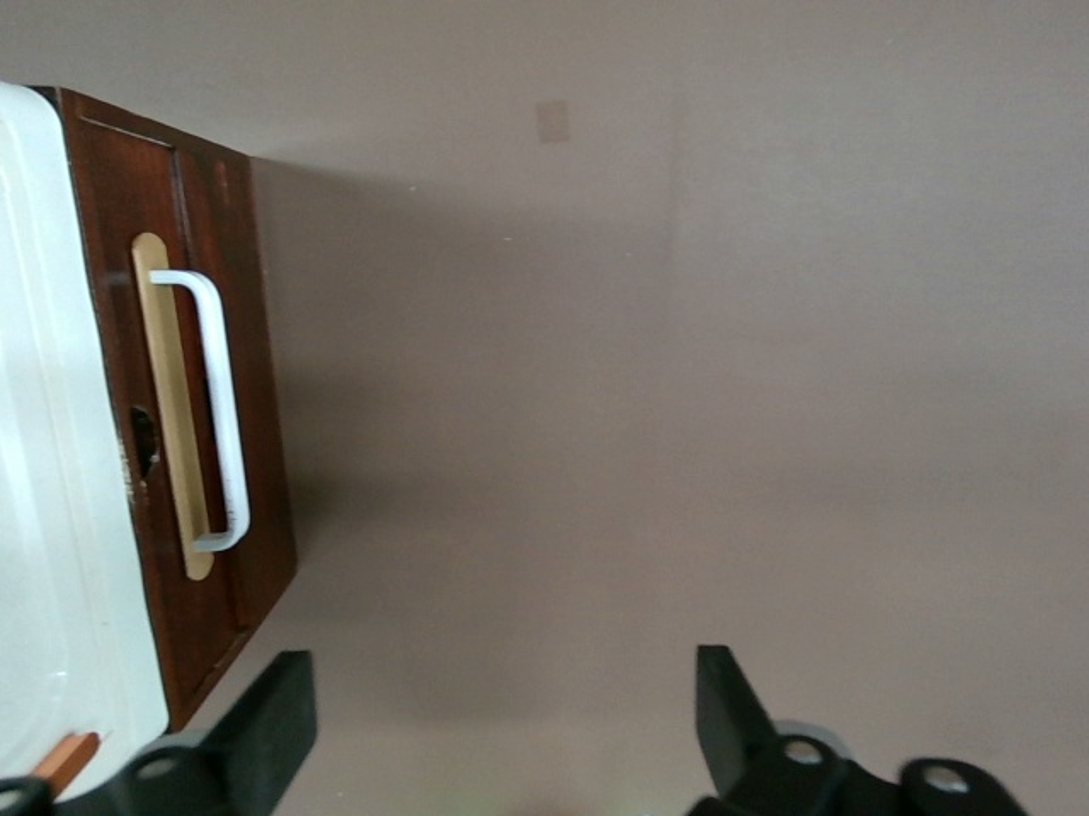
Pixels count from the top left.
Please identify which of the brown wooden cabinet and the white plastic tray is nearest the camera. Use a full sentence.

Measured from the camera, the closer of the brown wooden cabinet and the white plastic tray is the white plastic tray.

